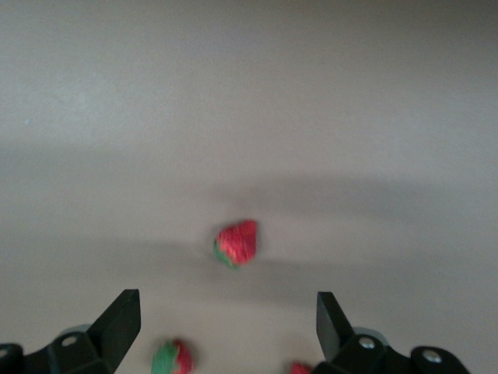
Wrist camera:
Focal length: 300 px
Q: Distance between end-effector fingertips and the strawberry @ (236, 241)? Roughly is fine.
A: Approximately 57 mm
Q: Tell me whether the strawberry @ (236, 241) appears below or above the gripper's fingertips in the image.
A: Above
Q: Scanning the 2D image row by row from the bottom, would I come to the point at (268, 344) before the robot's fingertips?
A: Yes
